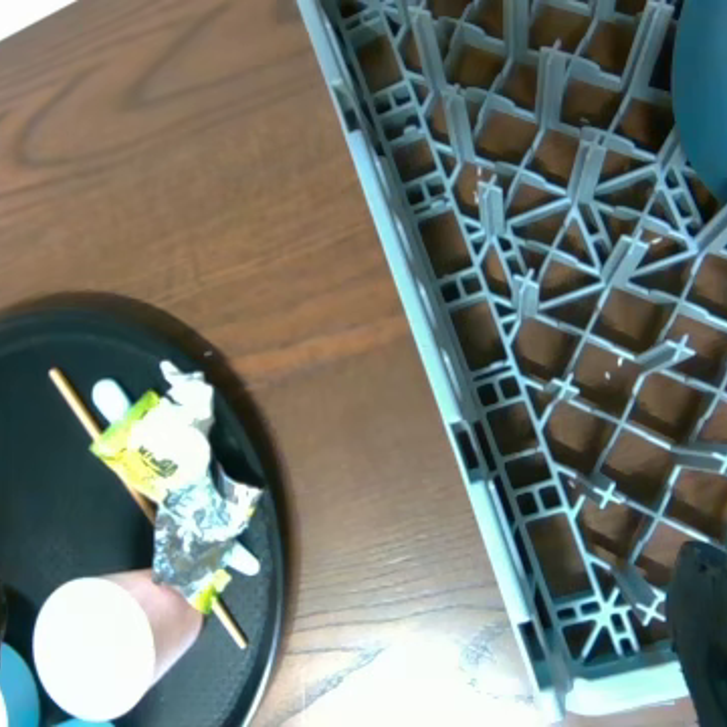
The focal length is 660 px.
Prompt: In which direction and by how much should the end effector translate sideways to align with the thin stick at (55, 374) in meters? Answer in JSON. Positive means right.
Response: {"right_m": -0.208}

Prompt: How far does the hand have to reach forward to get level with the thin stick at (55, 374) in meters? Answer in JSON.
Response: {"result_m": 0.359}

